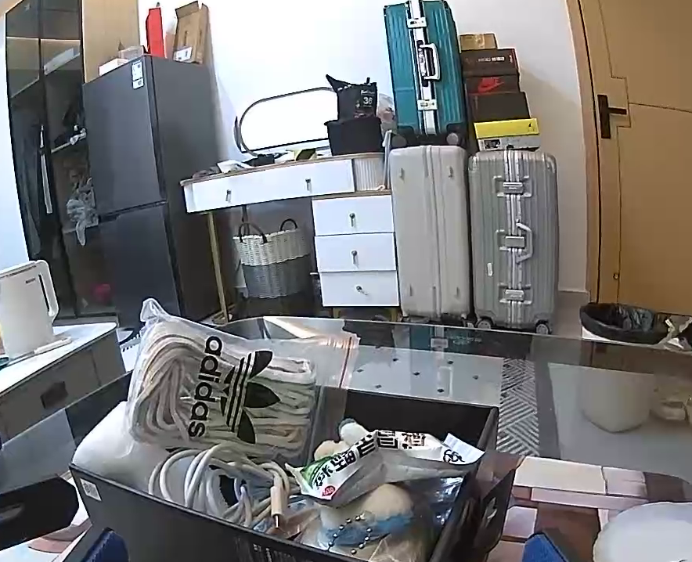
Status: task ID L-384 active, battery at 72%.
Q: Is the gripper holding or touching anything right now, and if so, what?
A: Nothing that can be seen.
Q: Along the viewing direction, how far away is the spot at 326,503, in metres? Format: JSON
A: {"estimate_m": 0.15}
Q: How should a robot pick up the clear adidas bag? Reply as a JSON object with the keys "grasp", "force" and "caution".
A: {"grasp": "pinch the bag across its bundled contents", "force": "gentle to moderate", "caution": "the plastic is slippery and loose, so lift slowly and avoid snagging nearby items"}
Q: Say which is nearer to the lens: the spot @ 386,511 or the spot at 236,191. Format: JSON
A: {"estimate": "spot @ 386,511"}
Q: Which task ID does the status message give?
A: The task ID is L-384.
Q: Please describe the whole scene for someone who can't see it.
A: This is an indoor room with a glass-topped table in front, holding a dark open container filled with packets, a white cable and other small items. Behind it are a dark fridge, a white desk with drawers and a woven basket beneath it, and a stack of suitcases and boxes. A wooden door stands on the right with a lined waste bin near it.
